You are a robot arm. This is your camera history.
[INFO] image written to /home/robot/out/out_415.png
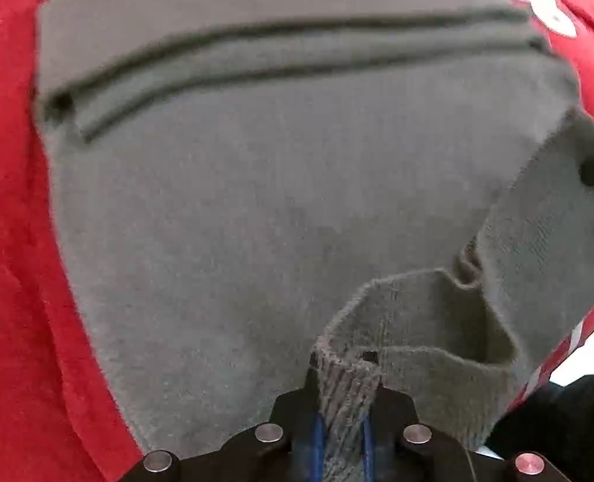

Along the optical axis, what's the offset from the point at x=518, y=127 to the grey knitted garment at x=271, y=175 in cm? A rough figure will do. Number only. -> -3
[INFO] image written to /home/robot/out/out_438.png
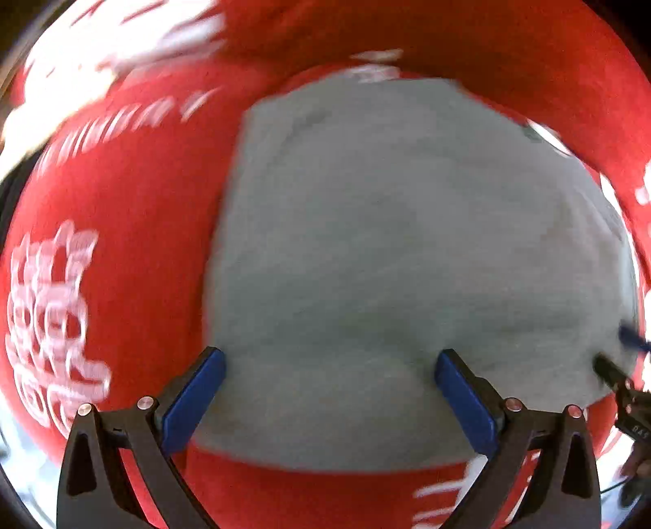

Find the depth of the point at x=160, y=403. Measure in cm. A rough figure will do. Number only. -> 7
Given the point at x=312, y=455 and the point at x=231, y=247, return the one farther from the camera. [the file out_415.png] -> point at x=231, y=247
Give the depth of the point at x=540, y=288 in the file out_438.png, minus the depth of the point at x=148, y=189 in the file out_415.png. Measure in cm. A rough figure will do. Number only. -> -5
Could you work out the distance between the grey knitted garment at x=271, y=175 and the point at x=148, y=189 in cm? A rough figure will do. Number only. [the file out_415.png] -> 6
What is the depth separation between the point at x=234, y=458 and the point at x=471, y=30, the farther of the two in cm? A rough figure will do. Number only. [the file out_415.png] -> 14
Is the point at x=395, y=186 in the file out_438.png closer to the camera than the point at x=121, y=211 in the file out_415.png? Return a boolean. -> true
